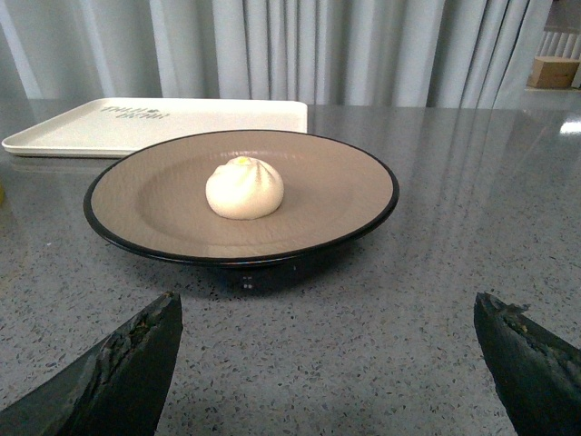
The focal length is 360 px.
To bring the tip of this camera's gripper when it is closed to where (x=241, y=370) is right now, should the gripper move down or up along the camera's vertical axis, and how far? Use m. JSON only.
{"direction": "down", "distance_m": 0.053}

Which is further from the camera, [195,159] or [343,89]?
[343,89]

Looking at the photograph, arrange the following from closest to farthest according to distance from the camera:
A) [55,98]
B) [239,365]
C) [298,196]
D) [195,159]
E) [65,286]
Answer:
1. [239,365]
2. [65,286]
3. [298,196]
4. [195,159]
5. [55,98]

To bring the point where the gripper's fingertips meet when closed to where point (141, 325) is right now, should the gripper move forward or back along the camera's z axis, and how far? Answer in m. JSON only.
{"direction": "back", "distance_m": 0.019}

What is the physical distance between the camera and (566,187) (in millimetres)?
386

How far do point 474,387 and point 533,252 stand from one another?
6.04 inches

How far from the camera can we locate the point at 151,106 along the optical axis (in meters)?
0.65

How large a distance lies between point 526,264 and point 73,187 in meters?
0.42

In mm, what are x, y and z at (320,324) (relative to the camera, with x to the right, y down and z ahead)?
(17, 60, 211)

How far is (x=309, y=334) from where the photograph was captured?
204mm

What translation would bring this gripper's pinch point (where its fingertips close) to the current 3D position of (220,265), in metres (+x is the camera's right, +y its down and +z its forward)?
(-0.044, 0.000, 0.085)

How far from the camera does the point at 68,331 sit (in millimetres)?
204

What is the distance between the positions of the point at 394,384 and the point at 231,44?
0.65 meters

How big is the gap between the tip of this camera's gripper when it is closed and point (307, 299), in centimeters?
13.1

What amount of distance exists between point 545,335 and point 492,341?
0.046 feet

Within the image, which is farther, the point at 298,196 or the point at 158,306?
the point at 298,196

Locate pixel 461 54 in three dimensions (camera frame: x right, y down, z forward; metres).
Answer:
(0.308, -0.304, 0.646)

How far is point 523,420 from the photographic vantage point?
0.268ft

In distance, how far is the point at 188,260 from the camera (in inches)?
7.30

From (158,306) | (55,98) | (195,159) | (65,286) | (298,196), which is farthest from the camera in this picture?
(55,98)

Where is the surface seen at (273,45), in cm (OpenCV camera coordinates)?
(-3.1, -32.1, 65.3)

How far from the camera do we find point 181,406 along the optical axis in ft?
0.55

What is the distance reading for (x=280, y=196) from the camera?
274 millimetres

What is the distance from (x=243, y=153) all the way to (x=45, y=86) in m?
0.60

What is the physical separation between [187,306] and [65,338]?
0.07 m

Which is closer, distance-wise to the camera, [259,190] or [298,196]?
[259,190]

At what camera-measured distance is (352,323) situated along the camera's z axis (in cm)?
21.2
